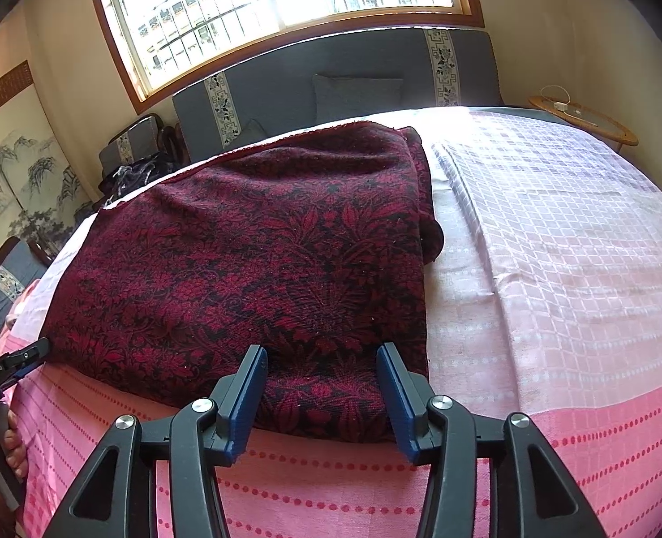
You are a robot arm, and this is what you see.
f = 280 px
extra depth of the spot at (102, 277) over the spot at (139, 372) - 6.5 cm
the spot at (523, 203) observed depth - 19.2 cm
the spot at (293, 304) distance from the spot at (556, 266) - 17.0 cm
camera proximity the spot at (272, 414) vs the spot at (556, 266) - the spot at (272, 414)
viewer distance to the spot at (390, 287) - 12.5 cm
